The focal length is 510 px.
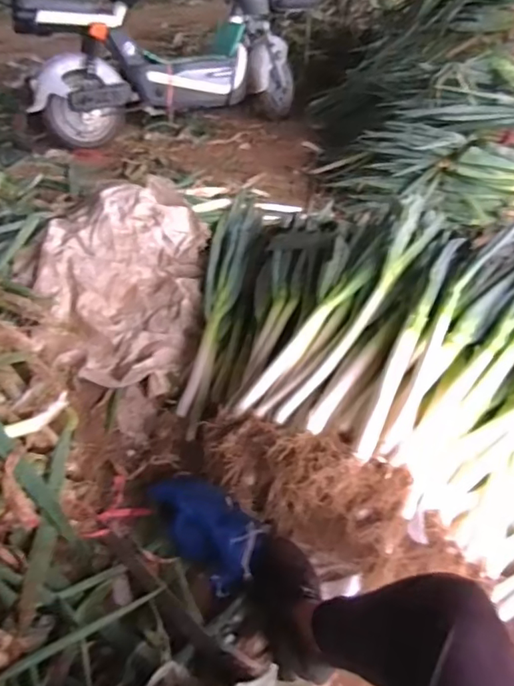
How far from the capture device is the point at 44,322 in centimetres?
126.5

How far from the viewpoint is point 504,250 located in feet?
3.844

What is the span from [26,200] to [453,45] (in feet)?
5.786

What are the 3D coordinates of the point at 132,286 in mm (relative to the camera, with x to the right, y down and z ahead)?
(-365, -165, 1510)

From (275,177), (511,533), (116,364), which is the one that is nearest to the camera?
(511,533)

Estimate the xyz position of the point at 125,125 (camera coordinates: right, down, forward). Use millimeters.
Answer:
(-616, -1018, 2407)

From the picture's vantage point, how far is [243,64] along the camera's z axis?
2261 mm

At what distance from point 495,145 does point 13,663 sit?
1.953 meters

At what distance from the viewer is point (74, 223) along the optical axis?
1.449 meters

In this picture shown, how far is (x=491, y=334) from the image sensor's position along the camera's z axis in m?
1.009

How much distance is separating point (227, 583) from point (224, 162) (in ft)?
5.808

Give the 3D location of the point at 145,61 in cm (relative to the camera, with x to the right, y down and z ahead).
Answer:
(-45.0, -113.6, 207.5)

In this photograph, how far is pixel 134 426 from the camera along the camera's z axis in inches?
44.96

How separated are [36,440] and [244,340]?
54.0 cm

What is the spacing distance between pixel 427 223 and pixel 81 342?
0.915 m

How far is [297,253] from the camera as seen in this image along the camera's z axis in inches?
53.85

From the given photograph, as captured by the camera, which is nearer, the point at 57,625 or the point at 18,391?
the point at 57,625

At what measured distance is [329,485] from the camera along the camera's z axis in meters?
0.807

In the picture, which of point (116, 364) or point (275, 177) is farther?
point (275, 177)

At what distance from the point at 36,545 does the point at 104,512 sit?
0.137 m

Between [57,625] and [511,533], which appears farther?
[511,533]

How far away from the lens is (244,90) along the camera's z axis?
91.89 inches

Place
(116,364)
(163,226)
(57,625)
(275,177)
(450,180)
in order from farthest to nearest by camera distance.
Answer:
1. (275,177)
2. (450,180)
3. (163,226)
4. (116,364)
5. (57,625)
